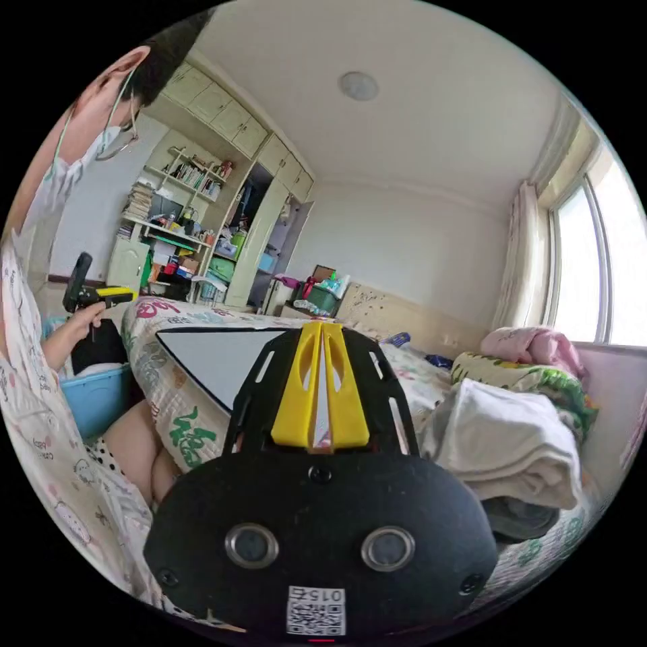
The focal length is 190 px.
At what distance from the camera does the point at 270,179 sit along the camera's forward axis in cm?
349.0

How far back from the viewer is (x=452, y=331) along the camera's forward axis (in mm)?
3099

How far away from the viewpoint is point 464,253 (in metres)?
3.097

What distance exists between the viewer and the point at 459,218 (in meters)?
3.143

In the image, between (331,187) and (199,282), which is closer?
(199,282)

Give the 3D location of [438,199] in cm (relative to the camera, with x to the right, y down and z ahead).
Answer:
(278.7, -300.8, 333.8)

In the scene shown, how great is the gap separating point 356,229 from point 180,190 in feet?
12.750

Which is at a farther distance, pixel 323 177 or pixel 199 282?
pixel 323 177

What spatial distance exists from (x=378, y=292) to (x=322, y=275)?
4.340ft

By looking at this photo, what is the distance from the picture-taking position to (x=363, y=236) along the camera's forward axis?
13.018ft

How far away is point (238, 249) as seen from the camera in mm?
3653

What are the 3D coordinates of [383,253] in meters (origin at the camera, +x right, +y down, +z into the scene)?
(1.382, -1.588, 3.787)

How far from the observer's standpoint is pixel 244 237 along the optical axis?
3632mm

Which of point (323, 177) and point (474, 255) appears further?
point (323, 177)

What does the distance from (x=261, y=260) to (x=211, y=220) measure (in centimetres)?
154.0

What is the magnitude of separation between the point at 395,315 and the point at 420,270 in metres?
1.084

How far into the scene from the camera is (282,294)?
3.905 metres

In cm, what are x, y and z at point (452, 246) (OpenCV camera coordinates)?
(279.4, -170.3, 320.9)

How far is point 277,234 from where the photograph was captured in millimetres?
4485

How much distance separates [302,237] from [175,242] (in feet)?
9.729

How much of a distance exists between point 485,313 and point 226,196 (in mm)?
5649
